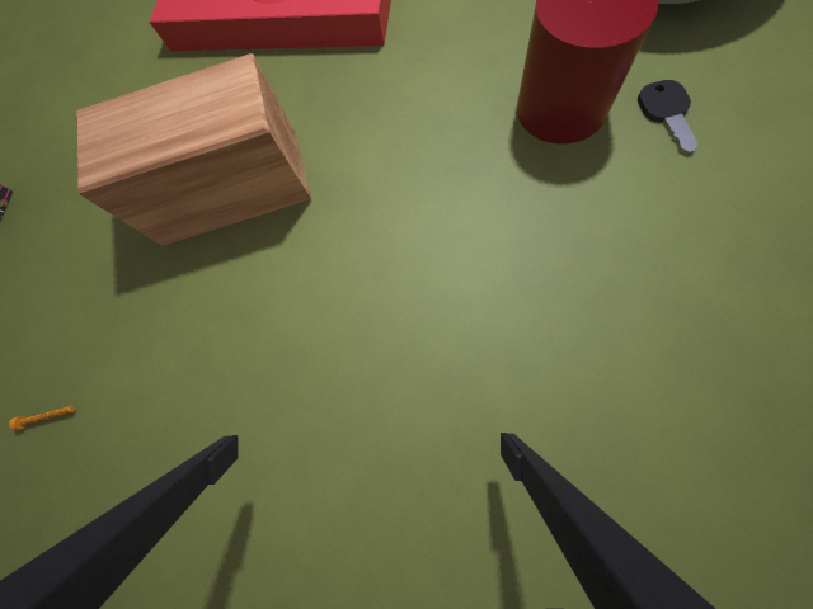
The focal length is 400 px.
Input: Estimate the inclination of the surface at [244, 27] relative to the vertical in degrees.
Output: 0
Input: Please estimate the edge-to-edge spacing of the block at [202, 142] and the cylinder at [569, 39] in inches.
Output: 4
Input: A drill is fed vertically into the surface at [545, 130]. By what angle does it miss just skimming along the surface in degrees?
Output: 0
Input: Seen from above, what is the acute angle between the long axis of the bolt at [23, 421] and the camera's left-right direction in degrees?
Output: 13
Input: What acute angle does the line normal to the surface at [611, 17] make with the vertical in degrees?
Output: 0
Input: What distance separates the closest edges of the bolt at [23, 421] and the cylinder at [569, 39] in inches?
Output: 10
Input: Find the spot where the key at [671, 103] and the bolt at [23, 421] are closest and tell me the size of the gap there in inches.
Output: 12
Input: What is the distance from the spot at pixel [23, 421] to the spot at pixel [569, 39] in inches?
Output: 11
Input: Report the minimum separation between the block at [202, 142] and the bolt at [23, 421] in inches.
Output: 3
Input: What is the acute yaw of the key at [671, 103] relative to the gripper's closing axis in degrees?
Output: 79
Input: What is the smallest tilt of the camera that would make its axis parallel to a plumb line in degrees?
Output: 18
